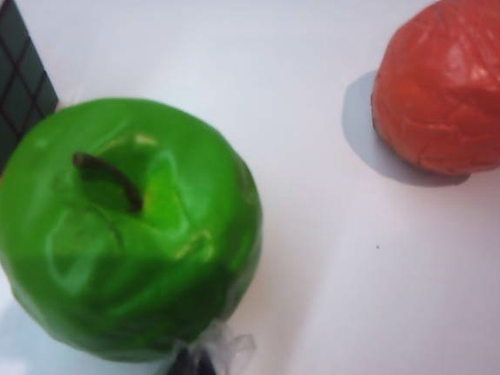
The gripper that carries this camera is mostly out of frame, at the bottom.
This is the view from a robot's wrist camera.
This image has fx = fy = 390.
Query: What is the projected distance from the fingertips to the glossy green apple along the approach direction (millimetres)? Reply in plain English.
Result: Looks like 18 mm.
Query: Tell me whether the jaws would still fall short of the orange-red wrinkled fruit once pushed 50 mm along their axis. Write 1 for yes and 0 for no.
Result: 1
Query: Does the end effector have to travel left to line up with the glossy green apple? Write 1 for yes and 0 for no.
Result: 1
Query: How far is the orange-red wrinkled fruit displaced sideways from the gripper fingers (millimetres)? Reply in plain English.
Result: Around 86 mm to the right.
